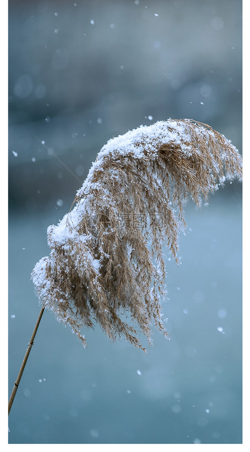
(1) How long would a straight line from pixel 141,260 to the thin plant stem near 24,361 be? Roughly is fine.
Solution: 16 centimeters
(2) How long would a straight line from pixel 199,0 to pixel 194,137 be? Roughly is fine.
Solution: 27 centimeters
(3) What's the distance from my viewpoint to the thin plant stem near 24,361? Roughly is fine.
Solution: 33 centimeters
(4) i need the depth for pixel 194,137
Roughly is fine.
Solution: 31 centimeters
